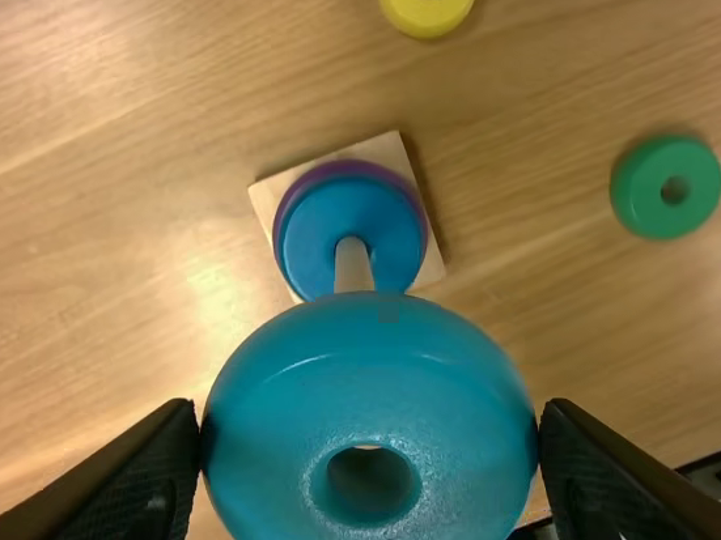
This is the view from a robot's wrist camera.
Depth of the upright peg @ (353,264) from the viewer?
0.196 meters
Find the distance between pixel (134,105) and the upright peg @ (353,264).
0.161 meters
Depth to pixel (633,310), please.
0.311 meters
